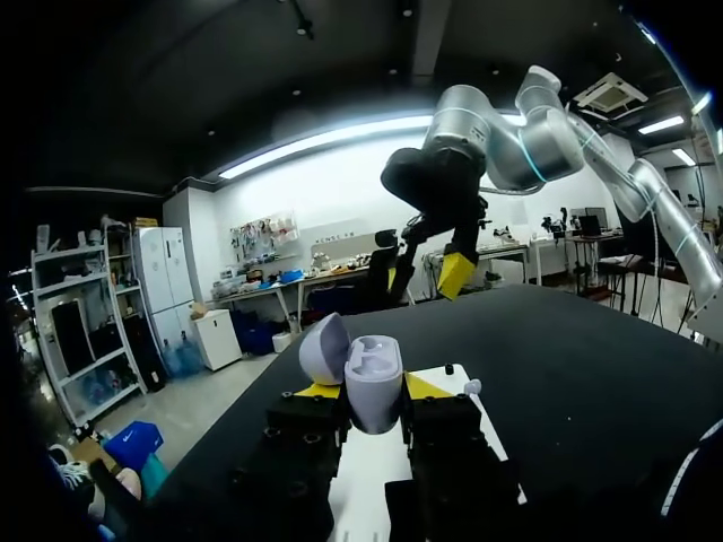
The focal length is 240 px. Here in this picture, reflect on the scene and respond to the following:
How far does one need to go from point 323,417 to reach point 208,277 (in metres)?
3.771

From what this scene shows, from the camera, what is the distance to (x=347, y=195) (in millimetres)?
3020

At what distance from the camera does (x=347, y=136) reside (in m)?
2.547

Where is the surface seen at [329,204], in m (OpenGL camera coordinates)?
(-0.656, 1.069, -3.048)

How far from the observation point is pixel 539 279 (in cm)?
252.6

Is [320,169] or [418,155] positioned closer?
[418,155]

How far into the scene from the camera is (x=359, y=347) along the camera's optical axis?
0.110 meters

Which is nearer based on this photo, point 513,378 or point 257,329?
point 513,378

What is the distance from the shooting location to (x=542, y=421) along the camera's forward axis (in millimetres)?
157

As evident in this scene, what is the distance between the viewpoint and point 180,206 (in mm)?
2572

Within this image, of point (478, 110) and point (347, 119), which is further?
point (347, 119)

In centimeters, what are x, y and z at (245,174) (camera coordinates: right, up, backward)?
(-208.1, 172.9, -304.8)

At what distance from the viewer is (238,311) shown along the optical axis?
9.525ft

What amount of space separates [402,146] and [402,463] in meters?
3.434

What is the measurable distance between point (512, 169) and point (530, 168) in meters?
0.031

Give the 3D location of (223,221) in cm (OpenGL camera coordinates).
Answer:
(-250.9, 101.1, -318.4)

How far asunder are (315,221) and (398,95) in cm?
204.0

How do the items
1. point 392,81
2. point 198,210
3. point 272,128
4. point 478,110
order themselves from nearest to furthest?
point 478,110
point 392,81
point 272,128
point 198,210

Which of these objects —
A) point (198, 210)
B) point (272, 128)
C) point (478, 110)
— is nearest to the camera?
point (478, 110)

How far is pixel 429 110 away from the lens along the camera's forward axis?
2328 mm

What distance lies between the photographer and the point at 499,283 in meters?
2.692

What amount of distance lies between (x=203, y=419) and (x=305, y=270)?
2.301m

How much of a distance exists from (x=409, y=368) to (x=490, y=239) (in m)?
2.655
